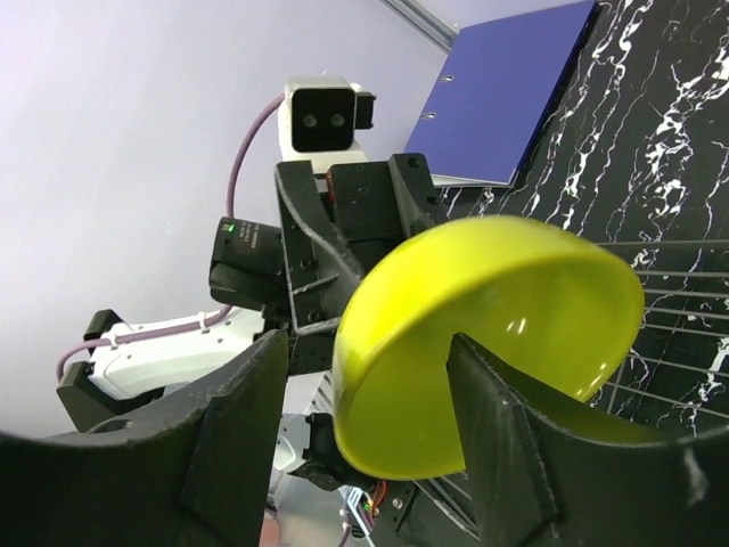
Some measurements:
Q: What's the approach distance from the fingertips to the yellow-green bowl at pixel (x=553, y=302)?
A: 1.9 centimeters.
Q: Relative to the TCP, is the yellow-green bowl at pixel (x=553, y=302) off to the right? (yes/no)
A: Yes.
